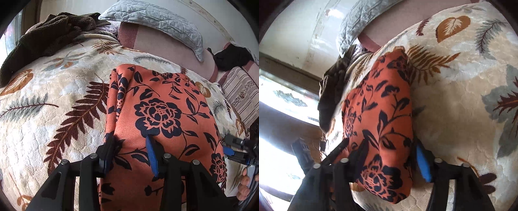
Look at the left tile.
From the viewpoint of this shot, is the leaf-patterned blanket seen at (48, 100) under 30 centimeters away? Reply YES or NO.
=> YES
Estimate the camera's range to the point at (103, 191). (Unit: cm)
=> about 7 centimeters
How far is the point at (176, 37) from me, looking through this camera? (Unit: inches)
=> about 14 inches
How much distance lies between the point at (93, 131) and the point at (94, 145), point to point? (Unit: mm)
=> about 24 millimeters
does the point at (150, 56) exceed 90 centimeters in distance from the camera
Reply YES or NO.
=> NO
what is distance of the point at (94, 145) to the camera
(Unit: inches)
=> about 5 inches
